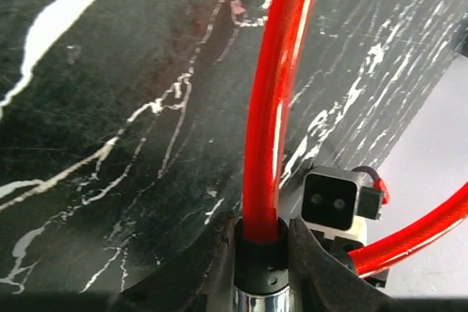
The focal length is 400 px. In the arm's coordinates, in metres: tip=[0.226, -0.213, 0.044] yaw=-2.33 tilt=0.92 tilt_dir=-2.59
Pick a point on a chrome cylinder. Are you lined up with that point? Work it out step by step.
Chrome cylinder: at (261, 311)
Where the gripper would land if it went straight down: (193, 174)
Offset right in the picture ≈ -0.023 m, after correcting for the viewing angle (in raw pixels, the point is right of the landing spot)
Offset up in the picture ≈ -0.012 m
Picture right, in the arm's axes = (cos(yaw), sin(yaw)) = (cos(-2.33), sin(-2.33)) = (-0.688, -0.725)
Picture up, in the arm's axes = (-sin(yaw), cos(yaw)) = (0.725, -0.688)
Move = offset right × picture right + offset up × picture up = -0.023 × (-0.688, -0.725) + (-0.012) × (0.725, -0.688) = (0.007, 0.025) m
New position = tip + move = (0.226, -0.213) + (0.007, 0.025) = (0.233, -0.188) m
Length of the move = √(0.007² + 0.025²) = 0.026 m
Lined up (within 0.02 m)? 0.026 ≥ 0.02, so no
